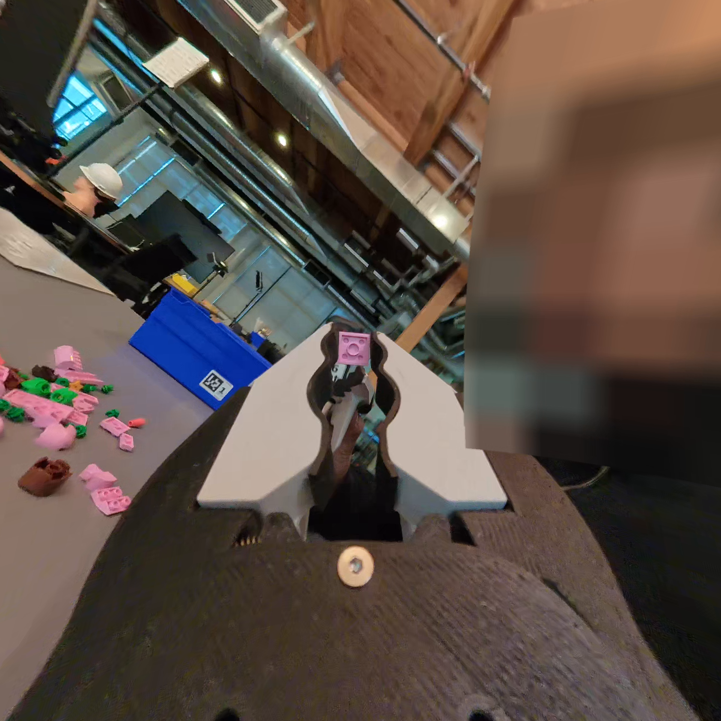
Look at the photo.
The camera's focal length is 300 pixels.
- If you stretched a string from the spot at 32,221 straight to the pink plate at pixel 353,348, how long would it be, in cm?
- approx 294.8 cm
- Work out how far the spot at 65,601 is from the camera's viewpoint. Answer in cm.
- 11.9 cm, roughly.
- I need to know: is the pink plate at pixel 353,348 over 27 cm from the camera? (yes/no)
- no
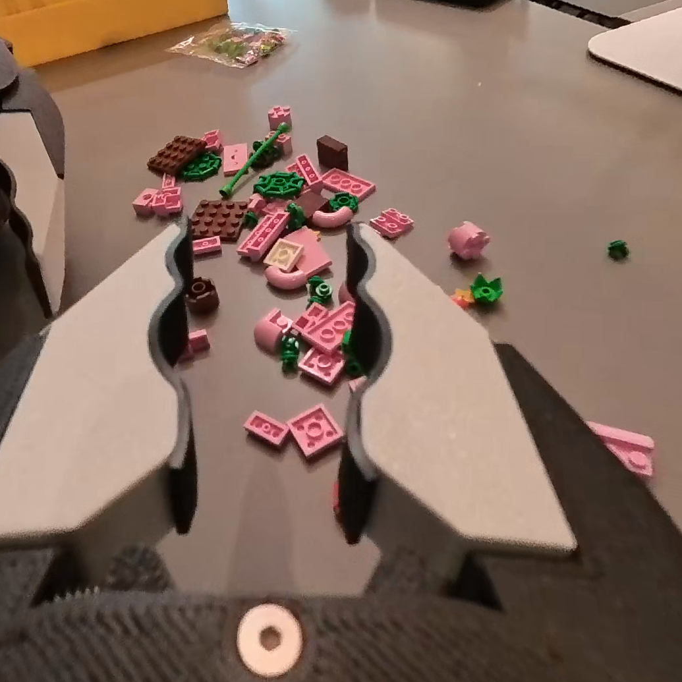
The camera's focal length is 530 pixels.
- If you stretched a string from the spot at 508,126 straight to the spot at 558,41, how long would it be, in cm?
- approx 13.6 cm
- Work out how far the spot at 558,41 is from the camera's viewpoint. Answer in cm.
- 40.5 cm, roughly.
- I need to know: is the spot at 28,57 over 30 cm from the camera? (yes/no)
- yes
